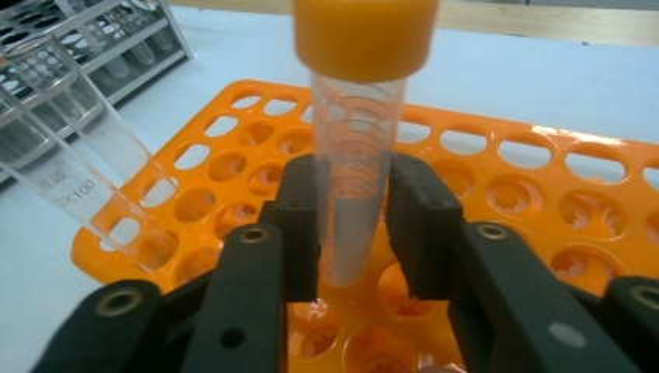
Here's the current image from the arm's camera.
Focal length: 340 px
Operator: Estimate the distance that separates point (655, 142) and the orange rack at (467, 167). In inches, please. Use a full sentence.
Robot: The 3D distance between point (655, 142) and the orange rack at (467, 167) comes to 5.2 inches.
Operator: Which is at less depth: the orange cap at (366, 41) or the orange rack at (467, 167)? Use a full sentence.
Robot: Of the orange cap at (366, 41) and the orange rack at (467, 167), nearest the camera position is the orange cap.
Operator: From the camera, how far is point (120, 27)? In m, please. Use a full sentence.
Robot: The depth of point (120, 27) is 0.276 meters.
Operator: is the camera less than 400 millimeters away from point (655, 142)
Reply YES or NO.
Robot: YES
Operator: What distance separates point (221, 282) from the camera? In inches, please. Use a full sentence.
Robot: From where the picture was taken, point (221, 282) is about 2.3 inches away.
